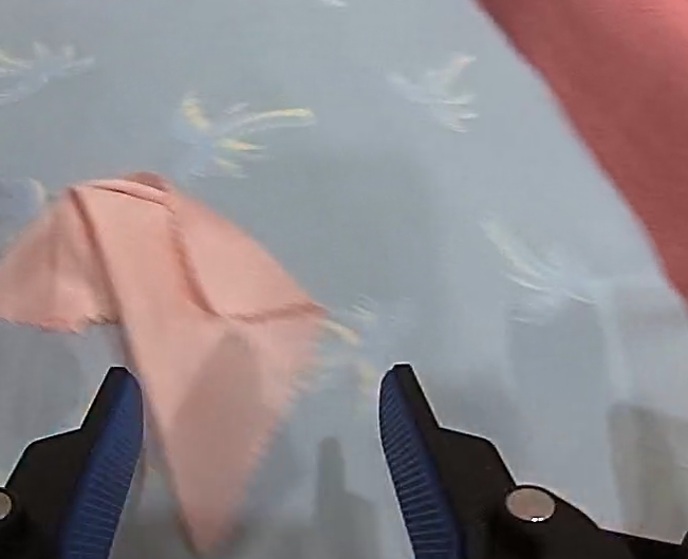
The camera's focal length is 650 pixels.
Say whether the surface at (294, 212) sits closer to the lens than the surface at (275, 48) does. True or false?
true

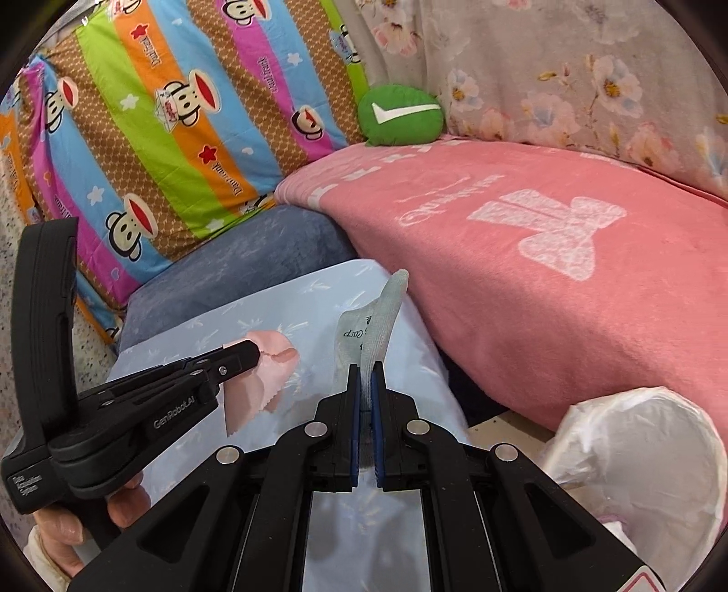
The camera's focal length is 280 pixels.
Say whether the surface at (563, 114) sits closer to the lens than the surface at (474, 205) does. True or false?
false

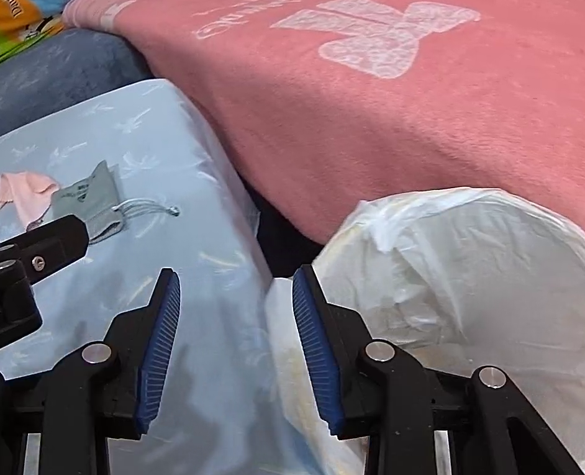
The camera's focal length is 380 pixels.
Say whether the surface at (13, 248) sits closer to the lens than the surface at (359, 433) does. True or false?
false

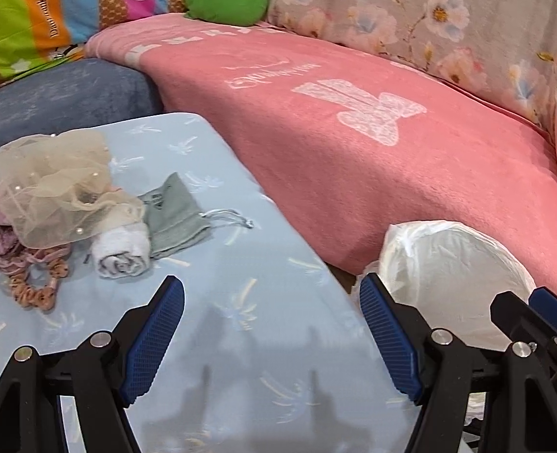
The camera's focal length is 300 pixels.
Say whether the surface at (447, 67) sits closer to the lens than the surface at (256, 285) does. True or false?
false

